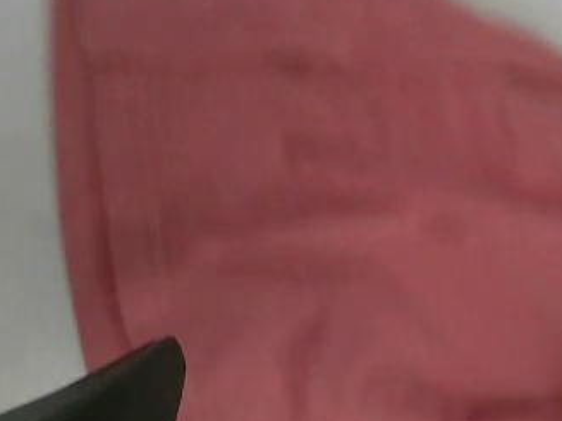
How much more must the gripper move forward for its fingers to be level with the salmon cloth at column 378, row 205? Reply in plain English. Approximately 12.4 cm.
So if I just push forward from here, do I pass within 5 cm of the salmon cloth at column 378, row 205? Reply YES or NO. NO
